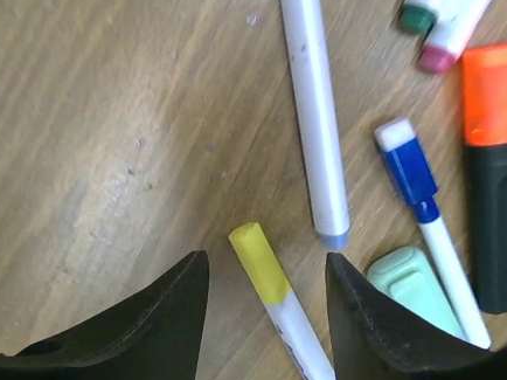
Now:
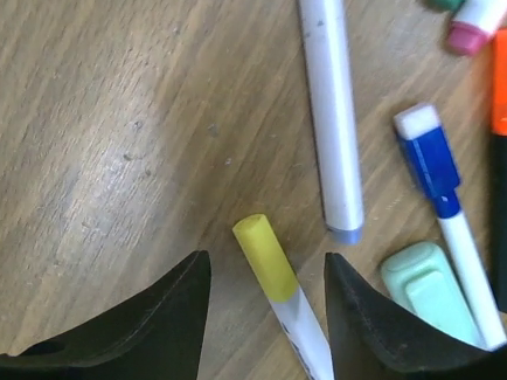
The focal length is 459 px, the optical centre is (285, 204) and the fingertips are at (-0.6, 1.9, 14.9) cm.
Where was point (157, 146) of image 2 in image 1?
[158, 161]
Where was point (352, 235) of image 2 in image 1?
[338, 240]
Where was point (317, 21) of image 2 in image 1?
[300, 46]
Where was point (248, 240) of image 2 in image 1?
[243, 246]
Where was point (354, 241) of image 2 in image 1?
[341, 246]
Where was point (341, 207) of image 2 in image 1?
[328, 214]
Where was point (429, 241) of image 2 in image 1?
[412, 245]
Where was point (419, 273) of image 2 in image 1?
[403, 274]
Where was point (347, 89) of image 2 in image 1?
[330, 106]
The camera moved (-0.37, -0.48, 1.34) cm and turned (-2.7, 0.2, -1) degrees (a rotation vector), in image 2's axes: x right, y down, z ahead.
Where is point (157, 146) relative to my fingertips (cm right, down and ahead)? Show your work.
Same point in image 1: (158, 161)
Lens distortion: small
With the camera's turn undone = (158, 161) rotated by (2.7, -0.2, 1) degrees = (157, 137)
Disparity in y = 137 - 146 = -9 px, too small to triangulate
Depth by eye ≈ 14.9 cm
Right of the camera = (x - centre x) × depth / focal length = (157 - 285) × 14.9 / 459 = -4.2 cm
Down from the camera = (y - centre y) × depth / focal length = (146 - 204) × 14.9 / 459 = -1.9 cm
From the fingertips = (right, down, depth) - fingertips = (-4.2, -1.9, 14.9) - (-0.6, 1.9, 14.9) = (-3.6, -3.8, 0.0) cm
Between the fingers? no
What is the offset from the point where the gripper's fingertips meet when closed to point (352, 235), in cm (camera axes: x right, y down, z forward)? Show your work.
Same point in image 1: (338, 240)
Lens distortion: small
With the camera's turn undone = (338, 240) rotated by (2.7, -0.2, 1) degrees = (336, 219)
Disparity in x = 336 - 352 = -16 px
Pixels from centre = 336 - 285 = 51 px
Depth = (focal length × move right - pixels from centre × move ahead) / disparity = (459 × (-0.37) - 51 × 1.34) / (-16) = (-169.83 - 68.34) / (-16) = -238.17 / (-16) = 14.9 cm
Right of the camera = (x - centre x) × depth / focal length = (352 - 285) × 14.9 / 459 = 2.2 cm
Down from the camera = (y - centre y) × depth / focal length = (235 - 204) × 14.9 / 459 = 1.0 cm
From the fingertips = (right, down, depth) - fingertips = (2.2, 1.0, 14.9) - (-0.6, 1.9, 14.9) = (2.8, -0.9, 0.0) cm
Between the fingers? maybe
